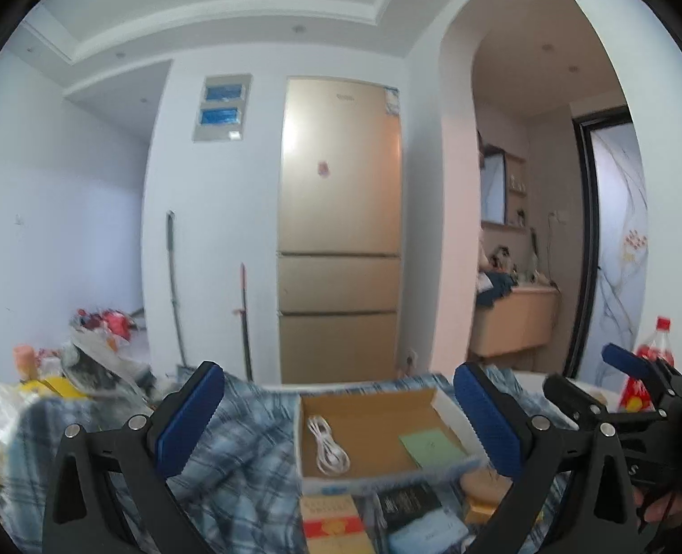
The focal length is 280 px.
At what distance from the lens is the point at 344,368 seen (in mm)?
1203

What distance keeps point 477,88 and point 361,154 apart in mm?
1473

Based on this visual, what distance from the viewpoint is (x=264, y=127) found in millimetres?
1478

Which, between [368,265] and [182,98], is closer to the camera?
[368,265]

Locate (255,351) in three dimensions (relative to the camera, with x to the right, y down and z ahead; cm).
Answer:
(-53.6, 46.5, 163.3)

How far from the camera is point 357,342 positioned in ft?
3.930

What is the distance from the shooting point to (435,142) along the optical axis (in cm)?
131.9

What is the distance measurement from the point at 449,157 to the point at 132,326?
338.6 centimetres

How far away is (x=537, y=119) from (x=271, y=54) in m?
2.237

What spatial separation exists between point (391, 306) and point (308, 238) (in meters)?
0.468

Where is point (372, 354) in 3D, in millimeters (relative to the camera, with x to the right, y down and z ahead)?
(143, 352, 1217)

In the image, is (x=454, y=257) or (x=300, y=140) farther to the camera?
(x=454, y=257)

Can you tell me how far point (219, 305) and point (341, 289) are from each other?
0.853 meters

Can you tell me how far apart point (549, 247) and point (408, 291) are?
1292mm

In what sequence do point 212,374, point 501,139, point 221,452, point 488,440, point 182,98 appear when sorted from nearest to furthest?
point 488,440 → point 212,374 → point 221,452 → point 182,98 → point 501,139

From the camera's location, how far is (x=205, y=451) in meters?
0.264

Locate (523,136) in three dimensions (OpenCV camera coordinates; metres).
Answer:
(1.613, -1.249, 1.805)

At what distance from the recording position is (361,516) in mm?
209

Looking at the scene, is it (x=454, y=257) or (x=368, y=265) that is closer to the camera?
(x=368, y=265)

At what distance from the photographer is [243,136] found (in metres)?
1.462

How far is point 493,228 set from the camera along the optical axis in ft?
5.980

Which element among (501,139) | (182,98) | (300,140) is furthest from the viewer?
(501,139)

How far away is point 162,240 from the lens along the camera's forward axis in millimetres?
1448
